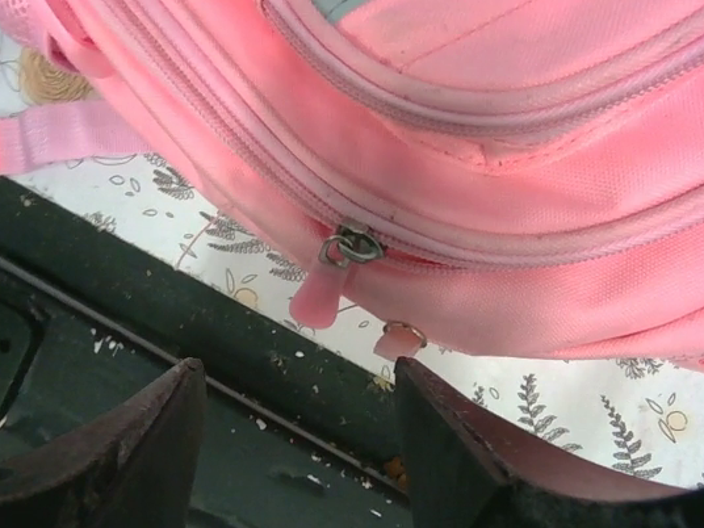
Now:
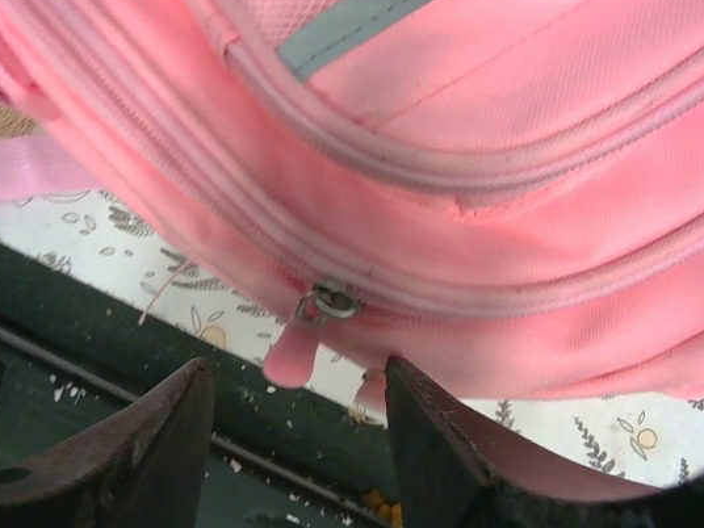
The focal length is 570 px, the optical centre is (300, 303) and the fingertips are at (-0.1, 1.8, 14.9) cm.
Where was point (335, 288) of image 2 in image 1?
[357, 231]
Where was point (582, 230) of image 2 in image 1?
[608, 181]
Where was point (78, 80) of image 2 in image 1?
[126, 32]
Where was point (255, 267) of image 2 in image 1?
[283, 213]
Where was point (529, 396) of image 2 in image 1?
[548, 354]
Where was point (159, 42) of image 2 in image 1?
out of view
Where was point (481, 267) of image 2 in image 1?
[505, 216]
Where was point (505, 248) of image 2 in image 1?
[528, 199]
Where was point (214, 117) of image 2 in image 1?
[249, 66]
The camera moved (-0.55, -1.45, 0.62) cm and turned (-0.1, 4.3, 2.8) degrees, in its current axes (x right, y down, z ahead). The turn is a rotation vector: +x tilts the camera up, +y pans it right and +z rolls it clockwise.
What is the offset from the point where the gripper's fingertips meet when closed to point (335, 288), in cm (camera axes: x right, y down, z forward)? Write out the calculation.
In image 1: (357, 231)
Lens distortion: small
Corrected for the turn = (357, 231) rotated by (0.1, -4.3, -2.8) degrees = (310, 229)
Disparity in y = 229 - 288 = -59 px
Pixels from centre = 229 - 303 = -74 px
Depth = (focal length × move down - pixels from centre × move ahead) / disparity = (570 × (-1.45) - (-74) × 0.62) / (-59) = (-826.5 - (-45.88)) / (-59) = -780.62 / (-59) = 13.2 cm
Right of the camera = (x - centre x) × depth / focal length = (335 - 300) × 13.2 / 570 = 0.8 cm
Down from the camera = (y - centre y) × depth / focal length = (288 - 303) × 13.2 / 570 = -0.3 cm
From the fingertips = (right, down, depth) - fingertips = (0.8, -0.3, 13.2) - (-0.1, 1.8, 14.9) = (0.9, -2.1, -1.7) cm
Between the fingers? no
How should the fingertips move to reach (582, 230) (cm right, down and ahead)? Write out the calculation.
In image 1: (608, 181)
Lens distortion: small
Corrected for the turn = (608, 181) rotated by (0.1, -4.3, -2.8) degrees = (549, 171)
Disparity in y = 171 - 230 = -59 px
Pixels from centre = 171 - 303 = -132 px
Depth = (focal length × move down - pixels from centre × move ahead) / disparity = (570 × (-1.45) - (-132) × 0.62) / (-59) = (-826.5 - (-81.84)) / (-59) = -744.66 / (-59) = 12.6 cm
Right of the camera = (x - centre x) × depth / focal length = (582 - 300) × 12.6 / 570 = 6.2 cm
Down from the camera = (y - centre y) × depth / focal length = (230 - 303) × 12.6 / 570 = -1.6 cm
From the fingertips = (right, down, depth) - fingertips = (6.2, -1.6, 12.6) - (-0.1, 1.8, 14.9) = (6.3, -3.4, -2.3) cm
Between the fingers? no
